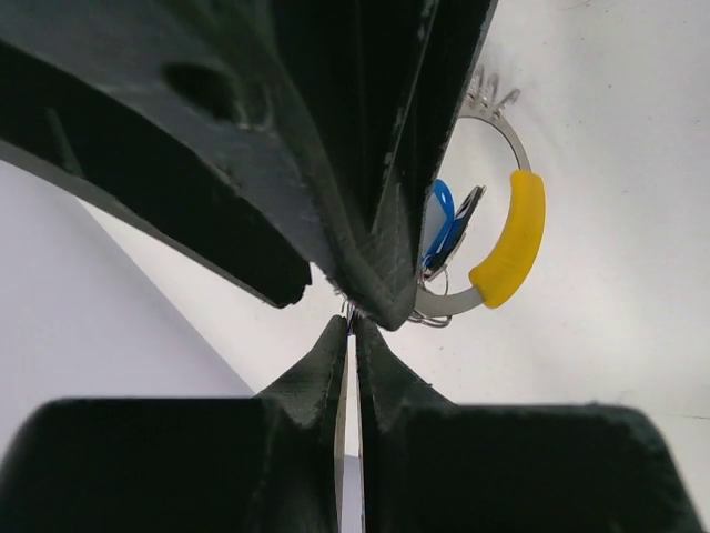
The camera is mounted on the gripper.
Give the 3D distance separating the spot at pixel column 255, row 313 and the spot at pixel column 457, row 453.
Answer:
around 567 millimeters
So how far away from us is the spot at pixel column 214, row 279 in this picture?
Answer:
around 565 millimeters
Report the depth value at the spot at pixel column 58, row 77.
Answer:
around 63 millimeters
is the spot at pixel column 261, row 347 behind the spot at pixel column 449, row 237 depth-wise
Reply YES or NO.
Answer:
YES
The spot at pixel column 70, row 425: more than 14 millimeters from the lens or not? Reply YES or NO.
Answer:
YES
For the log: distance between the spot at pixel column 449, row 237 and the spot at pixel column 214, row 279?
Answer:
around 446 millimeters
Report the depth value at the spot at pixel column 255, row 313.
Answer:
around 580 millimeters
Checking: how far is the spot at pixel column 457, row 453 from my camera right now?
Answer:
around 32 millimeters
